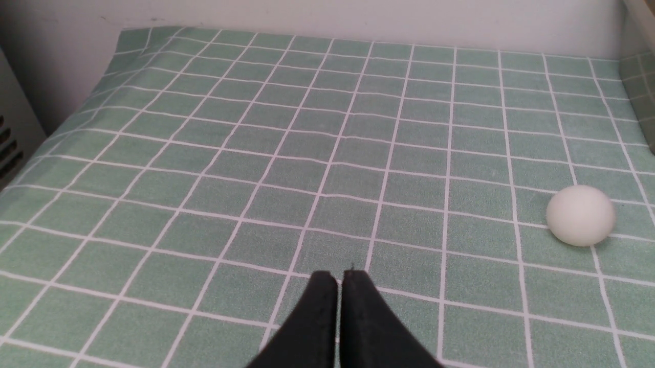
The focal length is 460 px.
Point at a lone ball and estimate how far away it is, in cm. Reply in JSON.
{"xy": [581, 215], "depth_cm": 28.1}
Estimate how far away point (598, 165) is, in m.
0.35
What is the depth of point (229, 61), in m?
0.48
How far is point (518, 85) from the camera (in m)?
0.44
